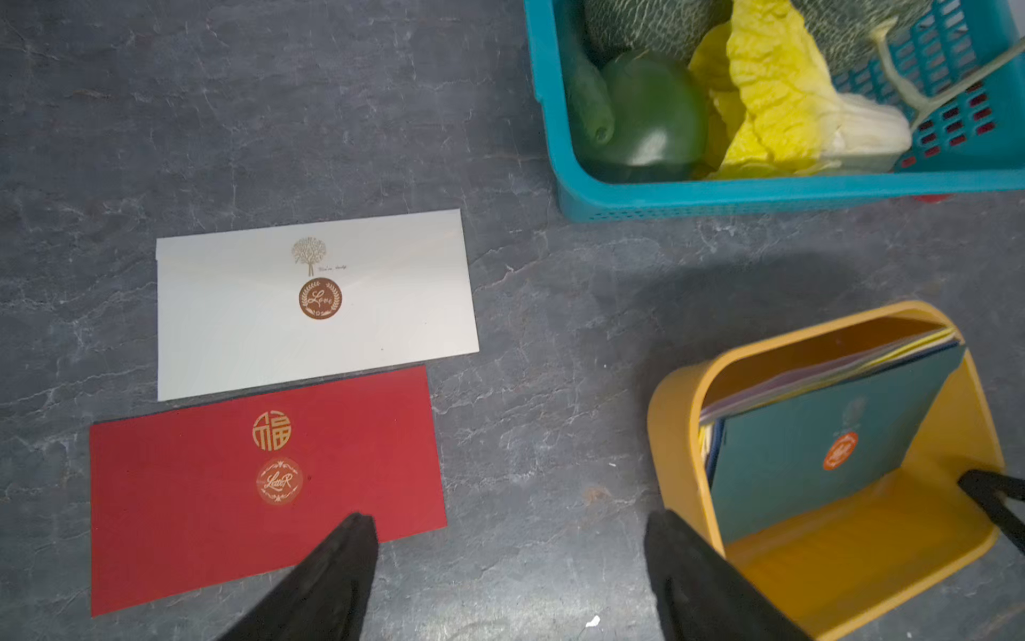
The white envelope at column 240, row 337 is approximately 11 cm in width.
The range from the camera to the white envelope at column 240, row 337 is 26 cm.
